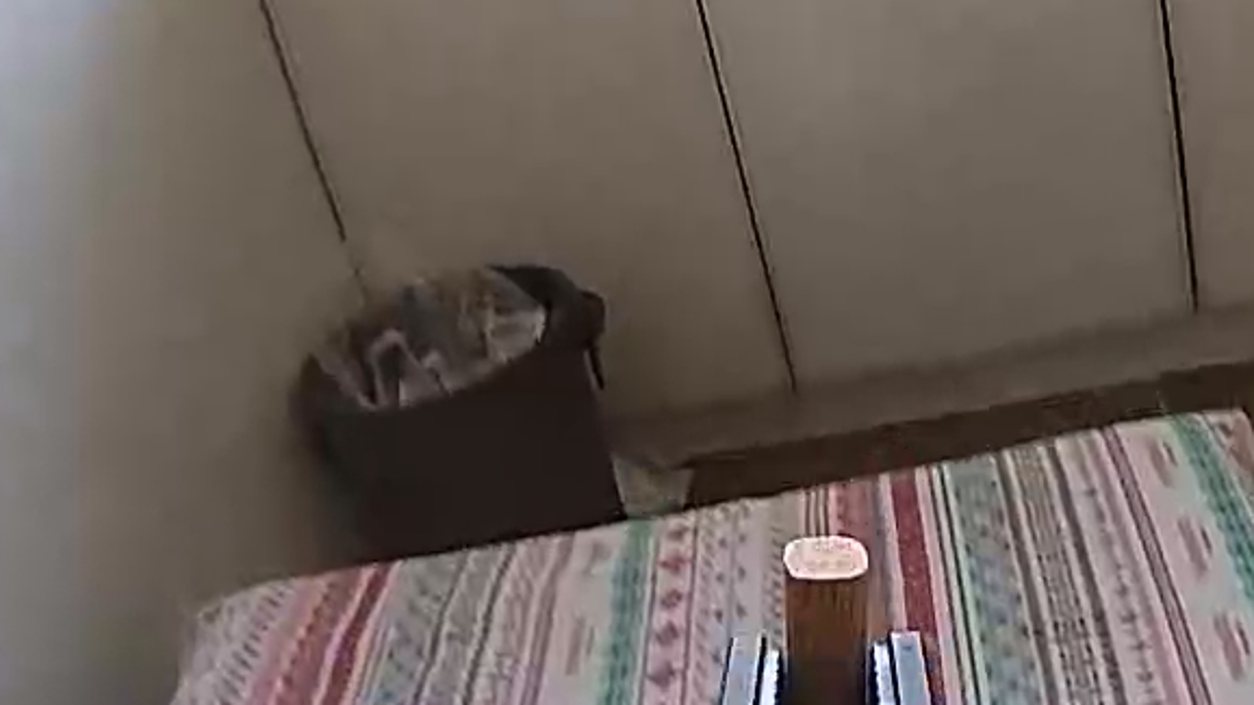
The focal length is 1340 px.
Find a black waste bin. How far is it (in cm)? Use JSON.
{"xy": [482, 460], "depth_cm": 108.5}
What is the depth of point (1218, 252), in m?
1.289
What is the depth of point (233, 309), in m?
1.054
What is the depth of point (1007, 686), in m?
0.599
